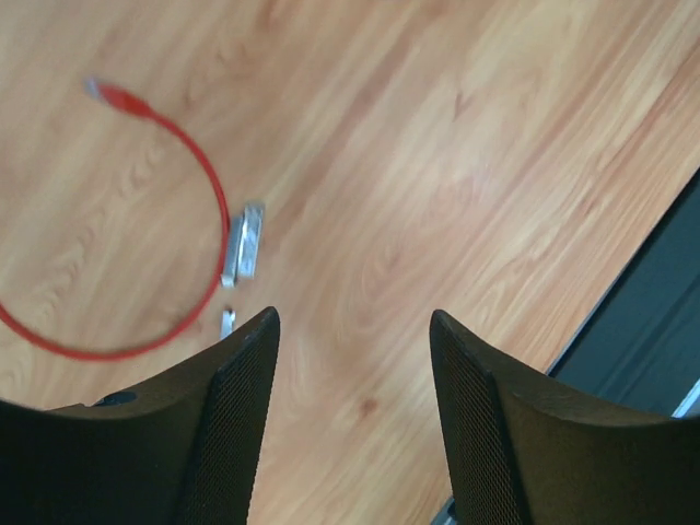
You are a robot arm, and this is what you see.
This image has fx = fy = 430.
If the gripper had to move its fingertip point to the grey stub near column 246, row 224, what x, y, z displacement in cm along the camera axes (x right, y down, z forward) would that be?

-8.5, -5.2, 18.1

